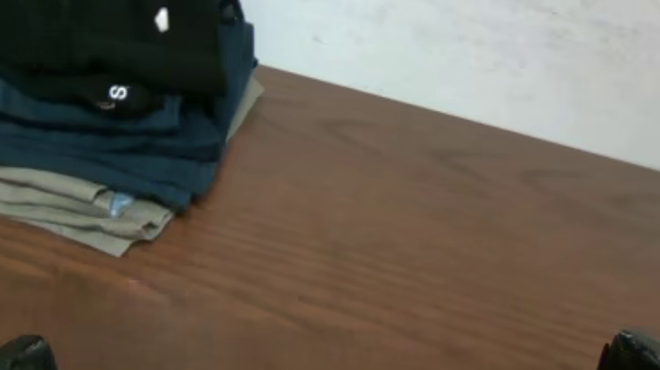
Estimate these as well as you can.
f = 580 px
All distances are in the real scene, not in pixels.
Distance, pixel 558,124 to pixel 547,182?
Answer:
10.2 centimetres
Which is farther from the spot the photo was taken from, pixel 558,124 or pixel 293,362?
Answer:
pixel 558,124
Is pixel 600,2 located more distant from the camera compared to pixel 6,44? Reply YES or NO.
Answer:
YES
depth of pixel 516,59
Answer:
59.6 centimetres
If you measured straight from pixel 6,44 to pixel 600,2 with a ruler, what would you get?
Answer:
52.6 centimetres
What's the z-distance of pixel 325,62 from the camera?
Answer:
59.9 centimetres
